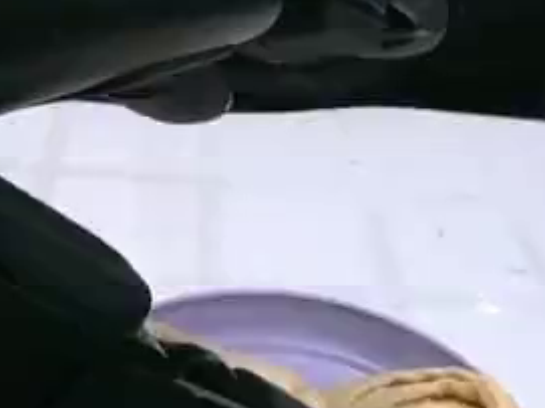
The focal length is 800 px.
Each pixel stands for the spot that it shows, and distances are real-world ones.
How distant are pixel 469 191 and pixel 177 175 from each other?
0.175 metres

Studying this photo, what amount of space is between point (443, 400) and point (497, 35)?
2.027 ft

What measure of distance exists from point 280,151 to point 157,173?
81 millimetres

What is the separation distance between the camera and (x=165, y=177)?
17.80 inches

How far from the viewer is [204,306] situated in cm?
32.7

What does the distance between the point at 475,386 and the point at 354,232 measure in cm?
18.9

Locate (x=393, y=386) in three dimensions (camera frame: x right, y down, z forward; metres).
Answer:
(0.038, 0.059, 0.250)

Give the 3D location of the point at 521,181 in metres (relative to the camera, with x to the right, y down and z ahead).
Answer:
(0.158, -0.014, 0.498)

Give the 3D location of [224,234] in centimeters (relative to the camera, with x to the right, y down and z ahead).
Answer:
(-2.5, 1.6, 41.3)

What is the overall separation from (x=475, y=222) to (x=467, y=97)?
40.4 cm

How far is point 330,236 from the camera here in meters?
0.423

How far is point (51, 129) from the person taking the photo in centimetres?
48.3

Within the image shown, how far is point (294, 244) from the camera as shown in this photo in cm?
41.3

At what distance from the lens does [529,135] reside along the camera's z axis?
556mm

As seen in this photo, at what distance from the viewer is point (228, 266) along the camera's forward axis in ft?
1.285

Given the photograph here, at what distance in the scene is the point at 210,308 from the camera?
1.074 ft

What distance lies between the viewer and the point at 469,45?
2.615 ft

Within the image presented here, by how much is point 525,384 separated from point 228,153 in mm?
225
